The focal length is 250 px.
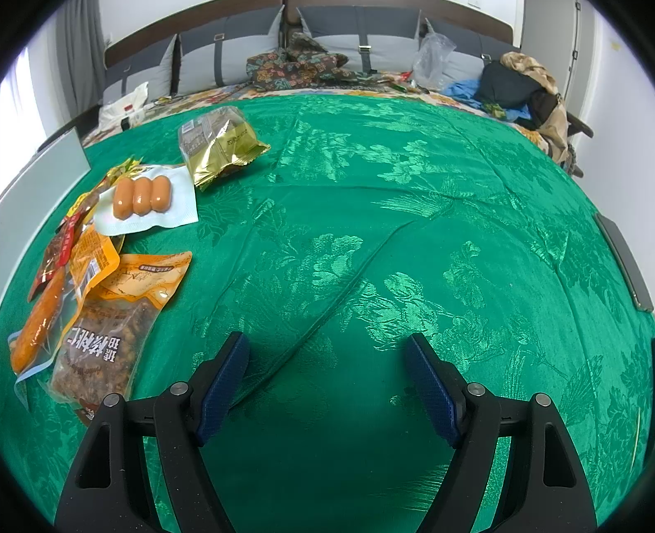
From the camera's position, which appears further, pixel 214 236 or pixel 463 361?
pixel 214 236

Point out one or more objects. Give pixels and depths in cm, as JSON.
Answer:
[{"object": "three-sausage pack", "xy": [141, 198], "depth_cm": 15.5}, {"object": "nut pack", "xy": [108, 328], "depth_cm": 10.3}]

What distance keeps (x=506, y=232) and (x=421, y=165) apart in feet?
0.355

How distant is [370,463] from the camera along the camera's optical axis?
0.272ft

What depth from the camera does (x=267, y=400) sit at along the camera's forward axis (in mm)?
101

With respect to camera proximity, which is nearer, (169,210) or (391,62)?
(169,210)

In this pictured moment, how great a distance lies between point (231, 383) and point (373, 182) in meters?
0.182

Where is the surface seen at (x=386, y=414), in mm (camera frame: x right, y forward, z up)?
(26, 97, -65)

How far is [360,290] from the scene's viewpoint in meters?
0.139

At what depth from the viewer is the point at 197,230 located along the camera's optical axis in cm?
17.1

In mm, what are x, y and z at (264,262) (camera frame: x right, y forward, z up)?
(-38, 151, 2)

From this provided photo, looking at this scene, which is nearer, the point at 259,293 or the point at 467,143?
the point at 259,293

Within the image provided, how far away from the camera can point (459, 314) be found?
0.419ft

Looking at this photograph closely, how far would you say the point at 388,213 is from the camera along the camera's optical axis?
18.0 cm

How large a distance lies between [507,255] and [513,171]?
7.16 inches

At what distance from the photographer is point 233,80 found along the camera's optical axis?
886mm

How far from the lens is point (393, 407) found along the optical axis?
0.099 meters

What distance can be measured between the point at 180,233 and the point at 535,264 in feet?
0.907
